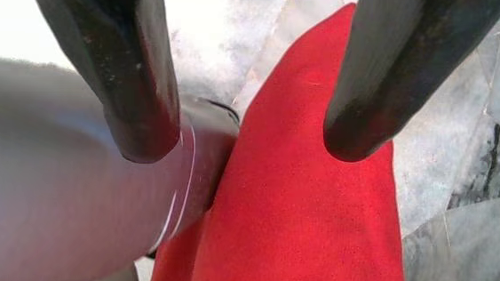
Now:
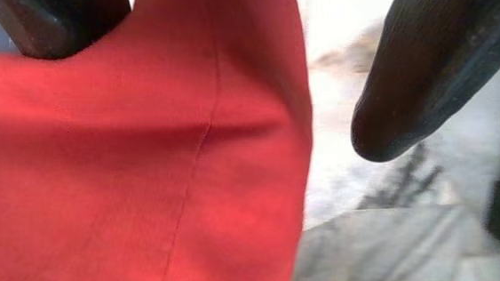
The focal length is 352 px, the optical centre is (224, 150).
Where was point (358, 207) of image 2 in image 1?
[447, 207]
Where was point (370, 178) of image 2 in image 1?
[453, 174]
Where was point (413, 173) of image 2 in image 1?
[499, 159]
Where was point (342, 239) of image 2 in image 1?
[439, 244]
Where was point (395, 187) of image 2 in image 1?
[483, 177]
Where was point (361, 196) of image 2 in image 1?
[447, 195]
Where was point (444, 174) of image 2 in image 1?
out of view
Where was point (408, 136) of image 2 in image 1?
on the gripper
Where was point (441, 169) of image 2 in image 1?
out of view
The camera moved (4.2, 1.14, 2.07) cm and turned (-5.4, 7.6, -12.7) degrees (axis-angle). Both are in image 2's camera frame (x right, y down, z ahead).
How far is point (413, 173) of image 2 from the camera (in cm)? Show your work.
Match in image 1: (499, 159)
Lens distortion: too large to triangulate
Estimated depth ≈ 77.9 cm
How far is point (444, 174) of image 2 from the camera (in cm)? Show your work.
Match in image 1: out of view, so can't triangulate
Estimated depth ≈ 79.3 cm
